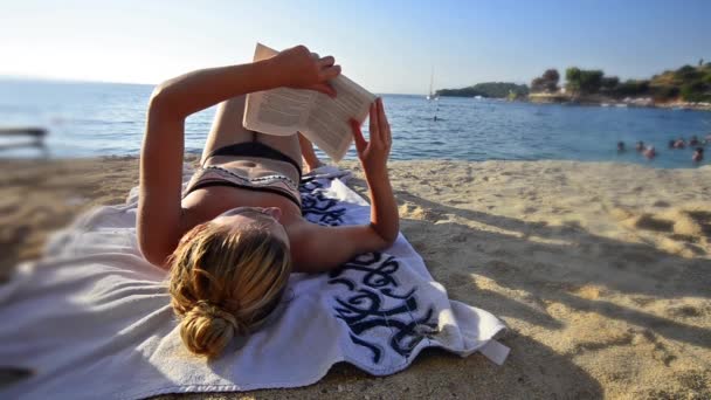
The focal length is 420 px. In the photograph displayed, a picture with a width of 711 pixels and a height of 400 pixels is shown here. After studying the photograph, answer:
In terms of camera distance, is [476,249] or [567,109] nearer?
[476,249]

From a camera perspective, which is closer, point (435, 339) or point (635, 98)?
point (435, 339)

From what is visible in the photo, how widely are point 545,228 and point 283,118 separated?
205 cm

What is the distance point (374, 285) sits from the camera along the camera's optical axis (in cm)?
207

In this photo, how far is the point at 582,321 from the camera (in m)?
1.91

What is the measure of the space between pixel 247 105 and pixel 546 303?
6.10 ft

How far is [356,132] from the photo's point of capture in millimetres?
2291

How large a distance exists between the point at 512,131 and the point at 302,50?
565 inches

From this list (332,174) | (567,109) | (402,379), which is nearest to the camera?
(402,379)

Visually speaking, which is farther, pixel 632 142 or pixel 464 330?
pixel 632 142

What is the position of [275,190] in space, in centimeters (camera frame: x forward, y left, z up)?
(238, 46, 6)

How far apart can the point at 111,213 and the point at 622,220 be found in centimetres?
375

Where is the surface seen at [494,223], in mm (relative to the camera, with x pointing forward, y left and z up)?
(3186, -1054, -182)

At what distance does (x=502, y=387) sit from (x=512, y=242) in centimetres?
144

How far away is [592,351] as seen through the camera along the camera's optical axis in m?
1.70

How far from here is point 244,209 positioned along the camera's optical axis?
6.06 ft

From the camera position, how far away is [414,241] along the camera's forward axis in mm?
2830

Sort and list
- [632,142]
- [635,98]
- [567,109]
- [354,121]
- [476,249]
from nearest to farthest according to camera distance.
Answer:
1. [354,121]
2. [476,249]
3. [632,142]
4. [635,98]
5. [567,109]

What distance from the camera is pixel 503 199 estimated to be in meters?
3.91

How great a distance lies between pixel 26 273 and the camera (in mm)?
313

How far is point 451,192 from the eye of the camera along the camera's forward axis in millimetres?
4211

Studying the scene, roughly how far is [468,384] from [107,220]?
247cm

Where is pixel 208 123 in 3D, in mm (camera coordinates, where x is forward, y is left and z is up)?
(14602, 5114, 2669)
